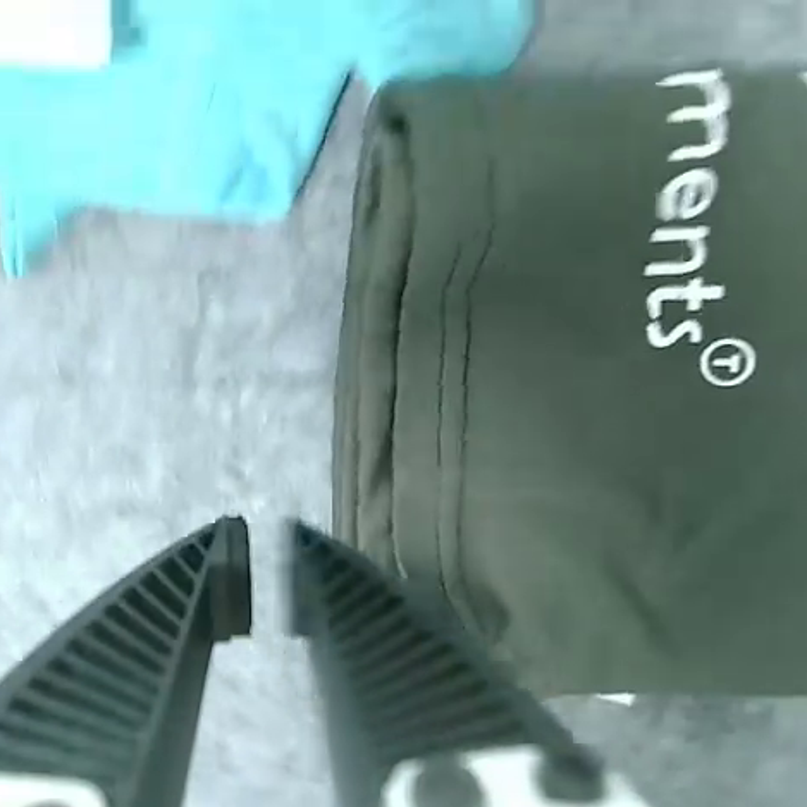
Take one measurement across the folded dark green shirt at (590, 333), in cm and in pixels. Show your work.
Actual size ≈ 15.9 cm
Opposite edges: (590, 78), (590, 692)
Size in pixels = 692 - 78 = 614 px
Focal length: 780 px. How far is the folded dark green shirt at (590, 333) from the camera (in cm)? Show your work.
Distance from the camera = focal length × actual size / size in pixels = 780 × 15.9 / 614 = 20.2 cm
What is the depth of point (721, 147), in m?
0.19
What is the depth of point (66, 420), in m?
0.21
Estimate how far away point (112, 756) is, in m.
0.08
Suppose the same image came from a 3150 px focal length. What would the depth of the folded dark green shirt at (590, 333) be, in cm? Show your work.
Distance from the camera = focal length × actual size / size in pixels = 3150 × 15.9 / 614 = 81.6 cm
